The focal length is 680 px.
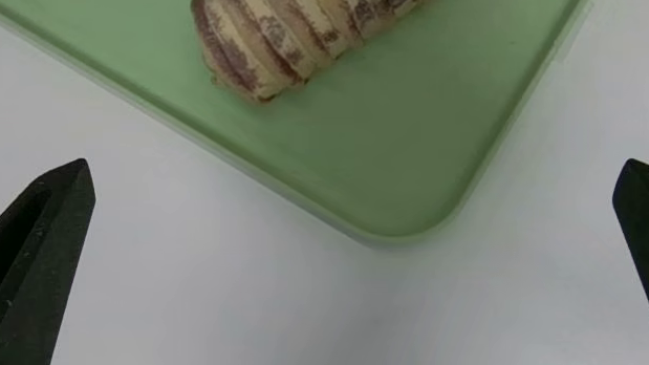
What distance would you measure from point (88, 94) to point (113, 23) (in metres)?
0.039

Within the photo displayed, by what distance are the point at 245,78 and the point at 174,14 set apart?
0.070 m

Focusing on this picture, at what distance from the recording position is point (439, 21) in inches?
12.45

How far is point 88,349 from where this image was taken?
325 mm

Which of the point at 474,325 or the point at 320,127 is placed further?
the point at 320,127

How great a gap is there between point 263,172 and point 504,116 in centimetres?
11.2

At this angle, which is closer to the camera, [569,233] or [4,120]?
[569,233]

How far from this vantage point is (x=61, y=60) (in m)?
0.348

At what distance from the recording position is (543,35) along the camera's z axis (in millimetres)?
308

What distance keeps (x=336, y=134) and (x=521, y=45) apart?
9.1 centimetres

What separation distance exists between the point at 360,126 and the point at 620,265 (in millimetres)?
127

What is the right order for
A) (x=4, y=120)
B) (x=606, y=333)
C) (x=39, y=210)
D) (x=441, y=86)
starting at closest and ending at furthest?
(x=39, y=210)
(x=606, y=333)
(x=441, y=86)
(x=4, y=120)

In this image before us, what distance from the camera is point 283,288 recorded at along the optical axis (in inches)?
12.33

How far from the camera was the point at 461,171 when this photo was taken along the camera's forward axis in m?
0.305

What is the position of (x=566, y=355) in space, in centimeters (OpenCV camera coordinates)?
(10.2, 7.3, 28.8)

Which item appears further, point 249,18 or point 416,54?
point 416,54

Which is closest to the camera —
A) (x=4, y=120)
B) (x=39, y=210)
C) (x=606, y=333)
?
(x=39, y=210)

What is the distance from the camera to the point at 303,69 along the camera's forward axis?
0.299m

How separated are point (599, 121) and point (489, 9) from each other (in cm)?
6.9

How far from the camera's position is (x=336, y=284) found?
309 mm

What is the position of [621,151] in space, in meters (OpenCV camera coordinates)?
(0.126, -0.013, 0.297)

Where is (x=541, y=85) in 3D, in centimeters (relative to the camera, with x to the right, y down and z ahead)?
(9.5, -4.3, 30.7)

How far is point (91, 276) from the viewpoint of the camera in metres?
0.331
